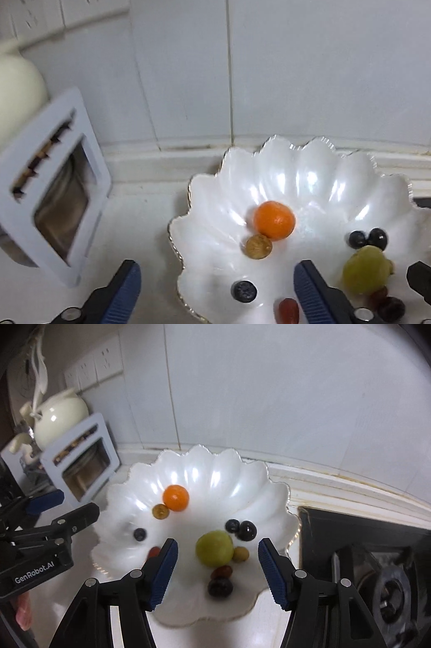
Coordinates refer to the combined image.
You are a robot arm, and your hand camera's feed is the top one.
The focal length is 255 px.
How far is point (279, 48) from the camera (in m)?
0.246
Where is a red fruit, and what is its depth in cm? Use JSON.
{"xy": [287, 314], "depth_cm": 20.4}
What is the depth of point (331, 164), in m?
0.306
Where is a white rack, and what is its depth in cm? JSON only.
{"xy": [44, 189], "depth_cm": 20.3}
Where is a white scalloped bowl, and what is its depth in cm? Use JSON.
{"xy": [216, 205], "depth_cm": 26.9}
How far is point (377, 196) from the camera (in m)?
0.277
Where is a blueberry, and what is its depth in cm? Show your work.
Pixel: (244, 291)
Edge pixels: (230, 291), (257, 291)
Span in the image = 257 − 230 = 27 px
Physical span ≈ 2.5 cm
Depth = focal length × physical span / span in the image = 255 × 2.5 / 27 = 23.6 cm
